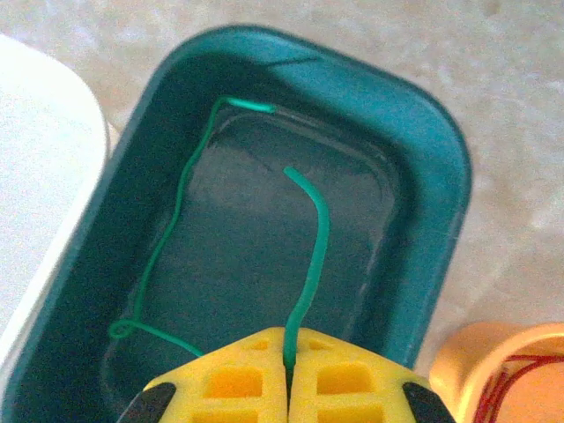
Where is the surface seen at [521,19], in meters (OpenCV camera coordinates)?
(0.171, -0.140, 0.246)

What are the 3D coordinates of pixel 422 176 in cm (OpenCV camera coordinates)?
(7.7, -2.1, 18.9)

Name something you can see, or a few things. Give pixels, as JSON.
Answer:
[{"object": "green cable", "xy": [321, 239]}]

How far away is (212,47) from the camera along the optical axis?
0.177 metres

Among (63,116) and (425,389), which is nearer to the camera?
(425,389)

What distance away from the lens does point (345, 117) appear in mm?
207

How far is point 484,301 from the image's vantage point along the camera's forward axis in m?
0.224

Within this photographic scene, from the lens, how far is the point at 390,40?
24.3cm

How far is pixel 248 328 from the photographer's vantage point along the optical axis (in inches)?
8.54

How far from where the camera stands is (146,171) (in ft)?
0.634

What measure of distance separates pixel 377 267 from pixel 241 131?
12.4 centimetres

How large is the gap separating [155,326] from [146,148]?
110 millimetres

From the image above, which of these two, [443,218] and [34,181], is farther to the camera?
[34,181]

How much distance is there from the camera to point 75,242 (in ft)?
0.523

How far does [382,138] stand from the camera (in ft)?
0.664

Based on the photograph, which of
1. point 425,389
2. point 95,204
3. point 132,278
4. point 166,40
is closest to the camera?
point 425,389

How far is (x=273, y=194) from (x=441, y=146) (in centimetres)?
10.3

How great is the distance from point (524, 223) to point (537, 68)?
4.39 inches
